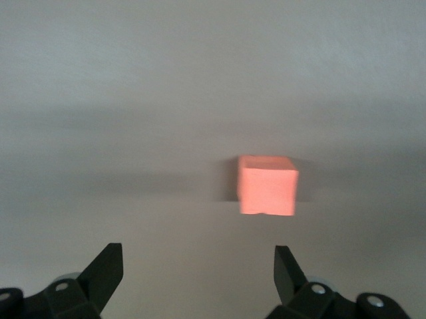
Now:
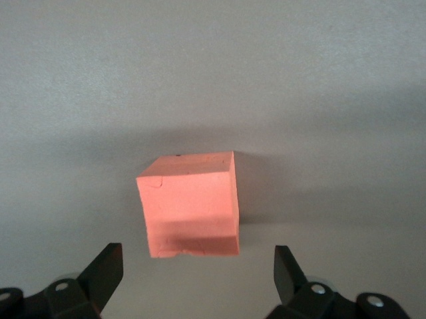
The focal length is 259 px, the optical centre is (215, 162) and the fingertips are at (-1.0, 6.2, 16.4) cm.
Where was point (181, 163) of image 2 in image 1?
[260, 161]
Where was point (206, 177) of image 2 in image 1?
[282, 172]
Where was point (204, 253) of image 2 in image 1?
[273, 215]
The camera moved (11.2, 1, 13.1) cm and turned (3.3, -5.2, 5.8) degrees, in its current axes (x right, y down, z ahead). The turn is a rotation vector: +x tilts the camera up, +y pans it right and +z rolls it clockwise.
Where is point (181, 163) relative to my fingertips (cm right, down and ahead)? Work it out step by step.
Match in image 1: (260, 161)
Lens distortion: small
With the camera's turn undone = (260, 161) rotated by (-3.3, 5.2, -5.8) degrees = (285, 170)
Shift in x = 285 - 181 = 104 px
Pixels from centre = 285 - 215 = 70 px
Depth = (focal length * move right - pixels from centre * move ahead) / shift = (259 * 11.2 - 70 * 13.1) / 104 = (2900.8 - 917) / 104 = 1983.8 / 104 = 19.1 cm
Right of the camera = (x - centre x) * depth / focal length = (181 - 215) * 19.1 / 259 = -2.5 cm
Down from the camera = (y - centre y) * depth / focal length = (163 - 162) * 19.1 / 259 = 0.1 cm
From the fingertips = (right, down, depth) - fingertips = (-2.5, 0.1, 19.1) - (-1.0, 6.2, 16.4) = (-1.5, -6.1, 2.7) cm
If I closed now, would that point be between the fingertips? no
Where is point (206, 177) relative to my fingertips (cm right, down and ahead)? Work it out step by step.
Match in image 1: (282, 172)
Lens distortion: small
With the camera's turn undone = (282, 172) rotated by (-3.3, 5.2, -5.8) degrees = (309, 179)
Shift in x = 309 - 206 = 103 px
Pixels from centre = 309 - 215 = 94 px
Depth = (focal length * move right - pixels from centre * move ahead) / shift = (259 * 11.2 - 94 * 13.1) / 103 = (2900.8 - 1231.4) / 103 = 1669.4 / 103 = 16.2 cm
Right of the camera = (x - centre x) * depth / focal length = (206 - 215) * 16.2 / 259 = -0.6 cm
Down from the camera = (y - centre y) * depth / focal length = (177 - 162) * 16.2 / 259 = 0.9 cm
From the fingertips = (right, down, depth) - fingertips = (-0.6, 0.9, 16.2) - (-1.0, 6.2, 16.4) = (0.4, -5.3, -0.2) cm
If I closed now, would that point be between the fingertips? no
